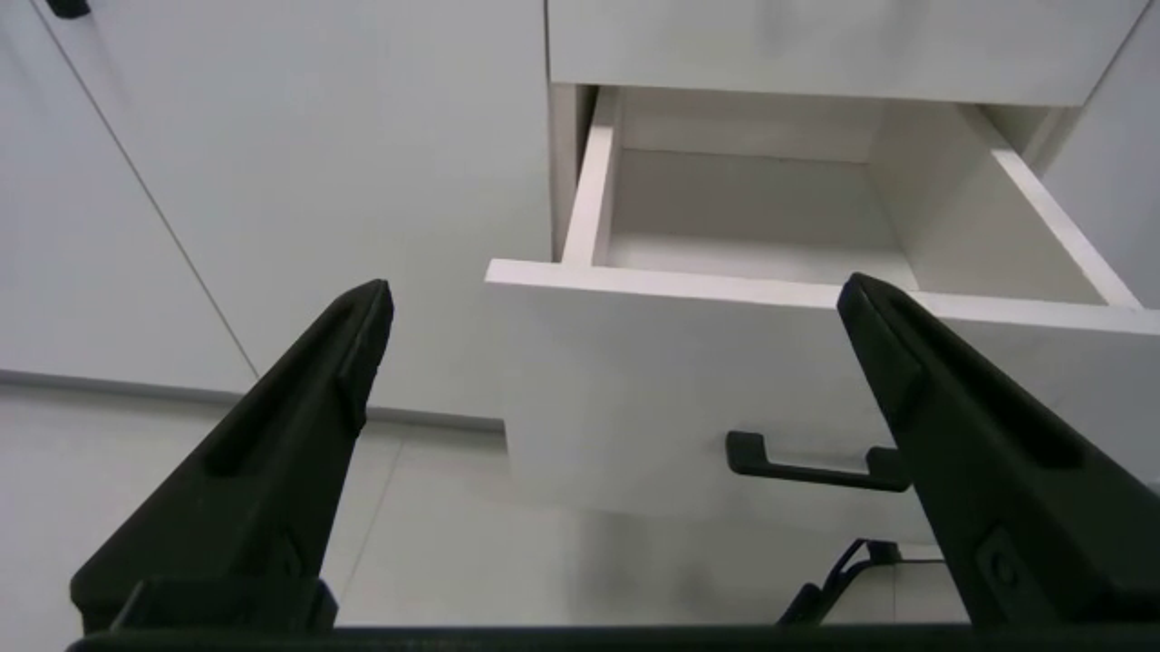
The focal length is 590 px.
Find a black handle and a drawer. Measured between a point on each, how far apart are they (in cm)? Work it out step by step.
Black handle: pixel (889, 479), depth ≈ 34.3 cm
Drawer: pixel (956, 51), depth ≈ 39.9 cm
Difference across the image ≈ 28.8 cm
Depth difference = 39.9 − 34.3 = 5.6 cm
Total distance = √(difference across the image² + depth difference²) = √(28.8² + 5.6²) = 29.3 cm
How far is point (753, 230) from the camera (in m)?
0.603
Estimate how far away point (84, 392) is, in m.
0.907
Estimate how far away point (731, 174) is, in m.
0.669
